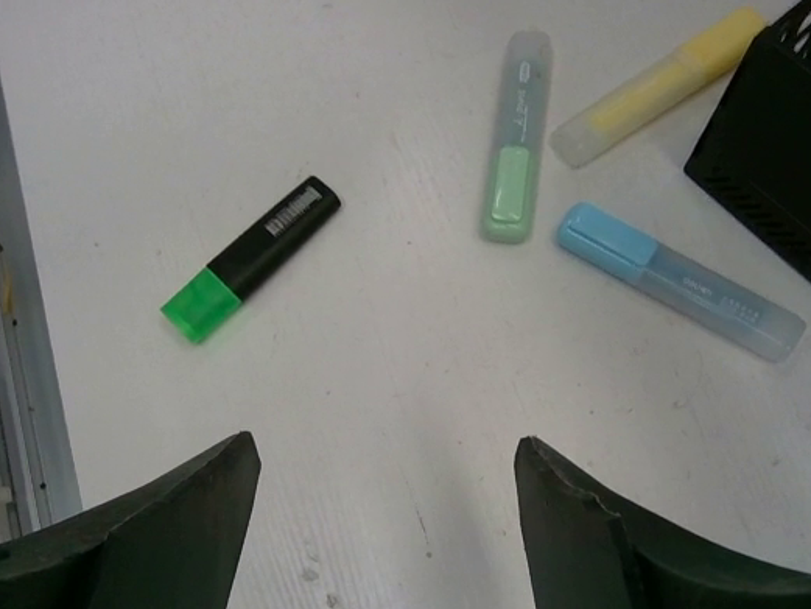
Between the pale green highlighter seen at 509,206 and the yellow highlighter seen at 716,50, which would max() with key set to pixel x return, the yellow highlighter seen at 716,50 or the pale green highlighter seen at 509,206? Answer: The yellow highlighter.
If this picture were rotated 180 degrees, would the yellow highlighter seen at 716,50 end up to the right or left of the pale green highlighter seen at 509,206? Answer: Left.
